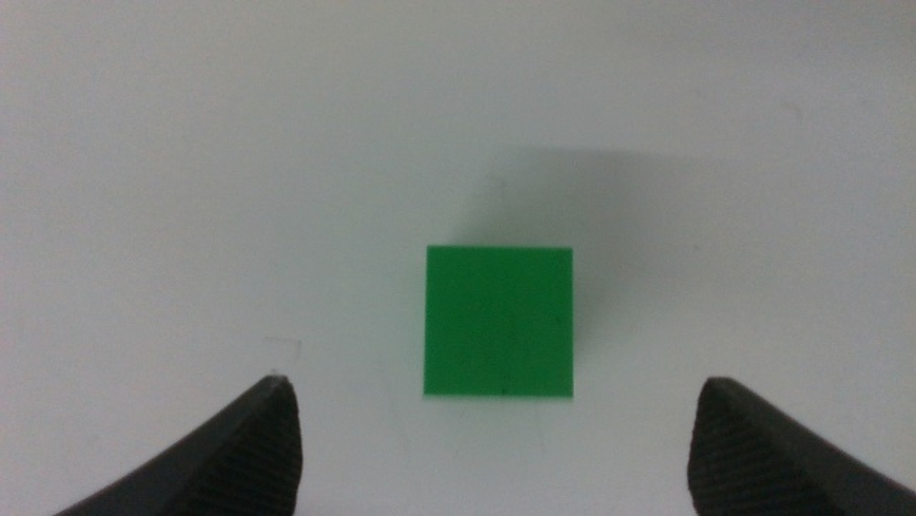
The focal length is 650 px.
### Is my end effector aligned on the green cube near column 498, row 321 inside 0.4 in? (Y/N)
N

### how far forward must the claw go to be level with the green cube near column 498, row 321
roughly 9.4 cm

